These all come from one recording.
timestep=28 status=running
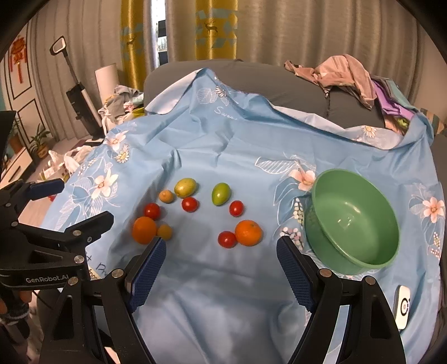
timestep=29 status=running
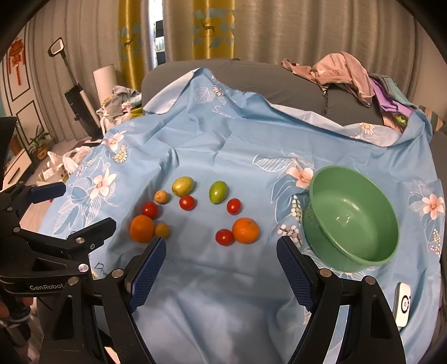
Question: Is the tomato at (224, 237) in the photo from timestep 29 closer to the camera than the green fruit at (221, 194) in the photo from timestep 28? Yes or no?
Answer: yes

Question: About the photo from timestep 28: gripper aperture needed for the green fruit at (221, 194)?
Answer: 36 millimeters

